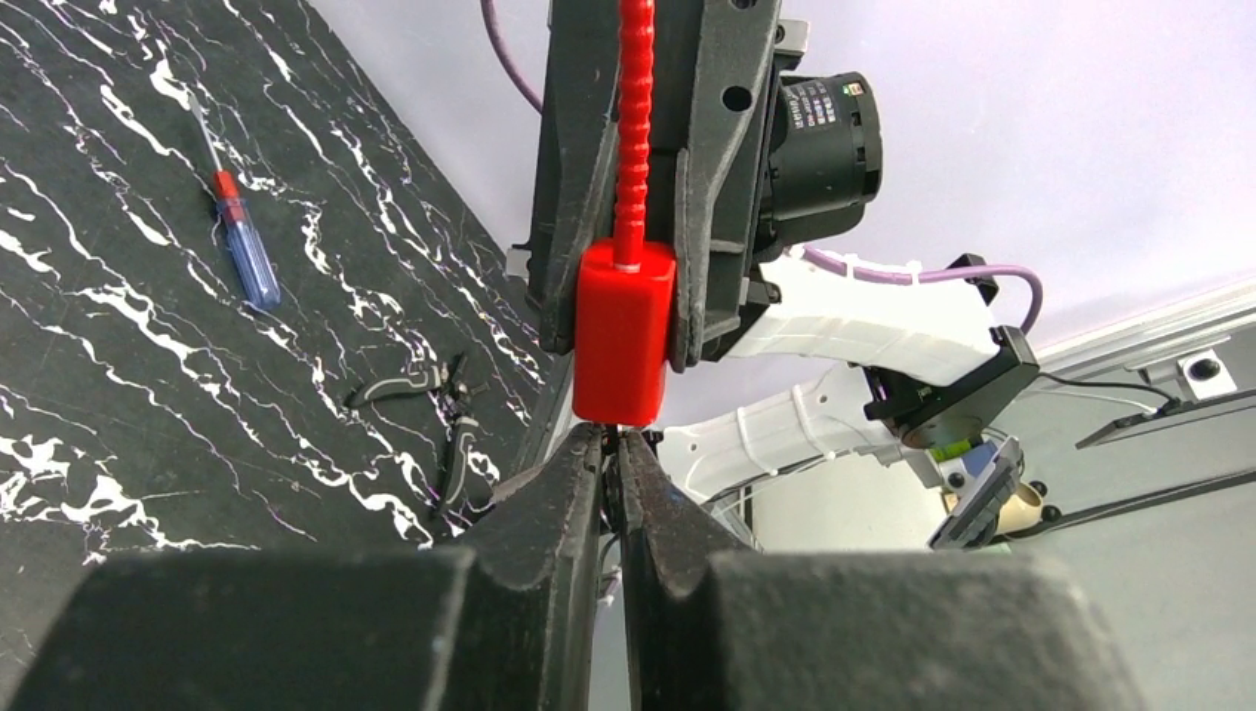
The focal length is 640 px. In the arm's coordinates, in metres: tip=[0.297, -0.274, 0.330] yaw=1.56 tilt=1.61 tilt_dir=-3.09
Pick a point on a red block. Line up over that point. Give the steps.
Red block: at (622, 334)
Spot straight below the gripper: (4, 684)
Error right in the image ~ -0.029 m (measured parallel to the ground, though from here the point appears right of the landing spot)
Error up in the image ~ -0.004 m
Image right, in the arm's axes = (cos(yaw), sin(yaw)) = (cos(1.56), sin(1.56)) = (0.011, 1.000)
Image up, in the arm's axes = (-sin(yaw), cos(yaw)) = (-1.000, 0.011)
Move = error right * image right + error up * image up = -0.029 * (0.011, 1.000) + (-0.004) * (-1.000, 0.011) = (0.004, -0.029) m
Target = tip + move = (0.297, -0.274) + (0.004, -0.029) = (0.301, -0.303) m
Distance to move = sqrt(0.004**2 + (-0.029)**2) = 0.029 m
Lined up before the move (within 0.02 m)? 0.029 >= 0.02, so no
